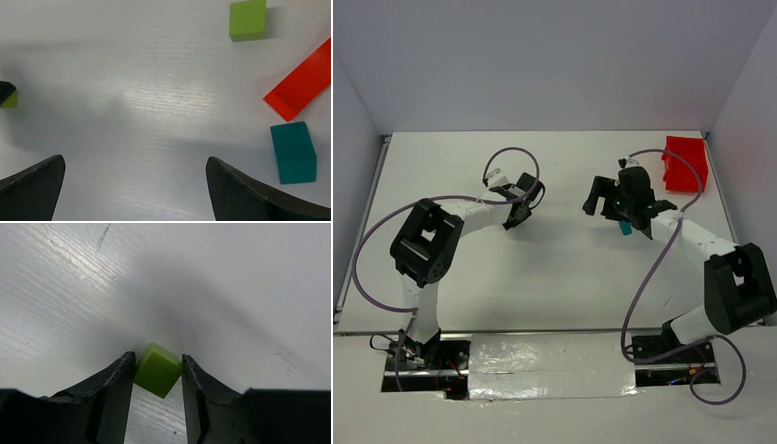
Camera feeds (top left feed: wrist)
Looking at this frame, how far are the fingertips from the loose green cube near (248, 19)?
5.5 inches

